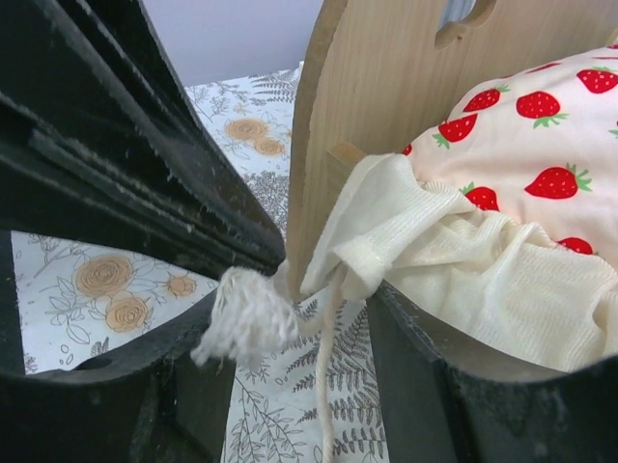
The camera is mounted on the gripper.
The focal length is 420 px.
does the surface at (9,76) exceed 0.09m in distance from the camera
Nope.

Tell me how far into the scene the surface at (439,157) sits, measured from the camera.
0.182m.

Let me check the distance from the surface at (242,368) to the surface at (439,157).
0.165m.

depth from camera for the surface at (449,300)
0.145m.

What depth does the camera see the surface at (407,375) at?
0.086m.

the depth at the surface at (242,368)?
0.251m.

